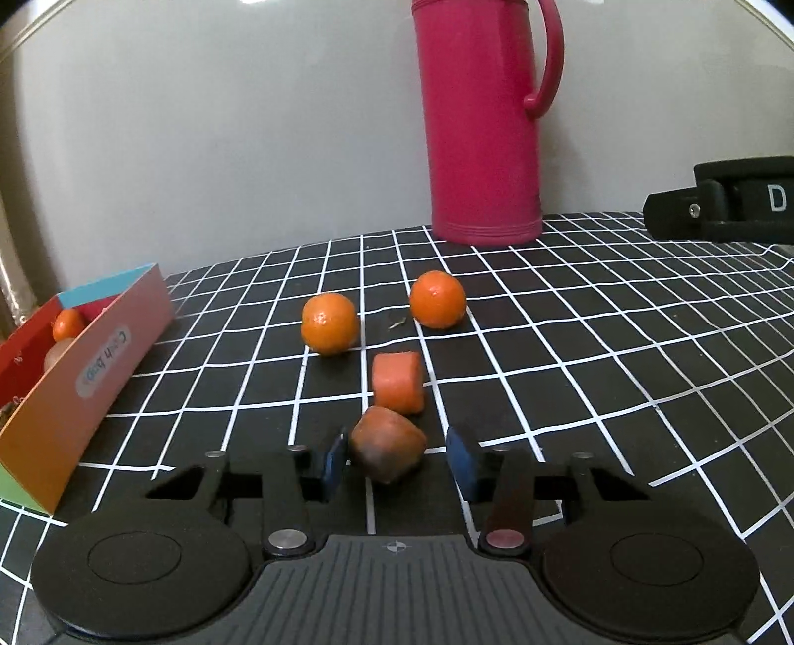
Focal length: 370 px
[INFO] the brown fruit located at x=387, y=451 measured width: 3.0 cm.
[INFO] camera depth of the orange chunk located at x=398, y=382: 17.0 cm.
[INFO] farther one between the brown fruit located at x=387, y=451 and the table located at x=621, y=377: The table.
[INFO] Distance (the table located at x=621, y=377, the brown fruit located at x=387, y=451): 14.5 cm.
